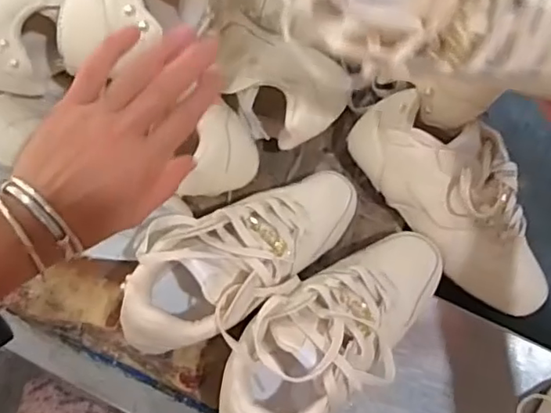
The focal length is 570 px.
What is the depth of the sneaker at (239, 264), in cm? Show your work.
Edge pixels: (123, 288), (352, 220)
Actual span parallel to the image plane ≈ 21.5 cm
Span in pixels = √((352 − 123)² + (288 − 220)²) = 239 px
Distance = focal length × actual span ÷ span in pixels = 570 × 21.5 ÷ 239 = 51.3 cm
